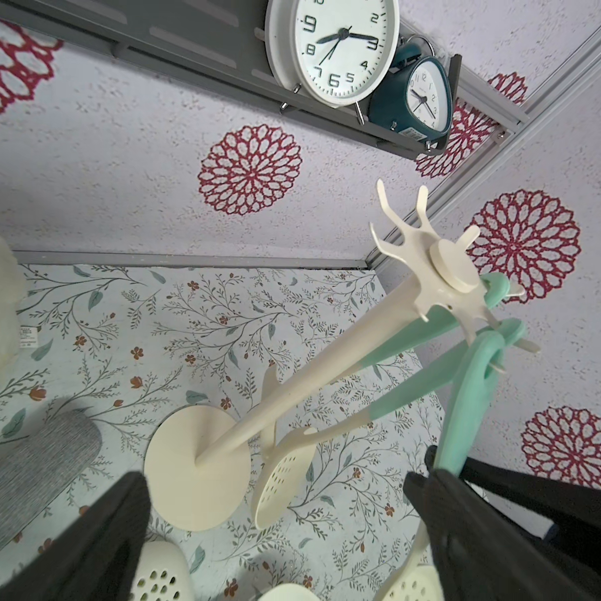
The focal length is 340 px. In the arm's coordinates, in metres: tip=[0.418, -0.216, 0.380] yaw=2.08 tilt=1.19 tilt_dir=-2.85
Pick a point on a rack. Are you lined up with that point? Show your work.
Rack: pixel (296, 378)
Spot straight below the gripper: (122, 555)
Offset right in the picture ~ 0.061 m
Offset up in the picture ~ 0.092 m
Picture right, in the arm's axes = (cos(yaw), sin(yaw)) = (cos(2.08), sin(2.08)) = (-0.487, 0.873)
Picture up, in the arm's axes = (-sin(yaw), cos(yaw)) = (-0.873, -0.487)
Move = offset right * picture right + offset up * picture up = 0.061 * (-0.487, 0.873) + 0.092 * (-0.873, -0.487) = (-0.110, 0.008) m
Goal = tip + move = (0.418, -0.216) + (-0.110, 0.008) = (0.308, -0.208) m
Length of the move = sqrt((-0.110)**2 + 0.008**2) = 0.110 m
Lined up (within 0.02 m)? 0.110 >= 0.02, so no
